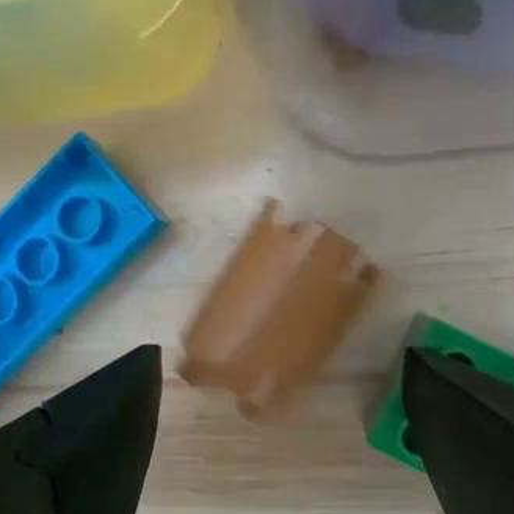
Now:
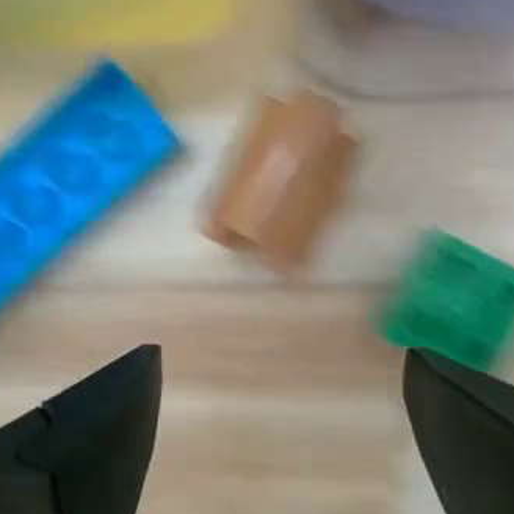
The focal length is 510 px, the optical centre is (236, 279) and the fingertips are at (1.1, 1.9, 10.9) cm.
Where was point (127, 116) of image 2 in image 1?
[103, 196]
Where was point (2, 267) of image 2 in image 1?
out of view
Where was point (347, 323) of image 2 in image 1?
[345, 421]
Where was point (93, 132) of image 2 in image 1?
[67, 214]
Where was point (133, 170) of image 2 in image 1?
[113, 254]
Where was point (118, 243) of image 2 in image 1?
[102, 334]
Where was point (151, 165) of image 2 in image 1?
[132, 248]
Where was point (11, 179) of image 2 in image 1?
out of view
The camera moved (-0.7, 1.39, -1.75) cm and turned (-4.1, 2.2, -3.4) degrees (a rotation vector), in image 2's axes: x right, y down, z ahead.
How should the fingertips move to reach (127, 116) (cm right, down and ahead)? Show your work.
Match in image 1: (103, 196)
Lens distortion: small
Corrected for the turn = (103, 196) rotated by (4.1, -2.2, 3.4) degrees = (86, 148)
Disparity in x = 86 - 127 = -41 px
Pixels from centre = 86 - 236 = -150 px
Depth = (focal length · move right - pixels from centre · move ahead) / disparity = (510 · (-0.7) - (-150) · (-1.75)) / (-41) = (-357 - 262.5) / (-41) = -619.5 / (-41) = 15.1 cm
Right of the camera = (x - centre x) · depth / focal length = (127 - 236) · 15.1 / 510 = -3.2 cm
Down from the camera = (y - centre y) · depth / focal length = (116 - 279) · 15.1 / 510 = -4.8 cm
From the fingertips = (right, down, depth) - fingertips = (-3.2, -4.8, 15.1) - (1.1, 1.9, 10.9) = (-4.3, -6.7, 4.2) cm
Would the fingertips close on that exact spot? no
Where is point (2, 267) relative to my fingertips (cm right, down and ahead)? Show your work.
Match in image 1: out of view, so can't triangulate
Estimated depth ≈ 15.3 cm
Right of the camera = (x - centre x) · depth / focal length = (2 - 236) · 15.3 / 510 = -7.0 cm
Down from the camera = (y - centre y) · depth / focal length = (267 - 279) · 15.3 / 510 = -0.4 cm
From the fingertips = (right, down, depth) - fingertips = (-7.0, -0.4, 15.3) - (1.1, 1.9, 10.9) = (-8.1, -2.3, 4.4) cm
Would the fingertips close on that exact spot? no
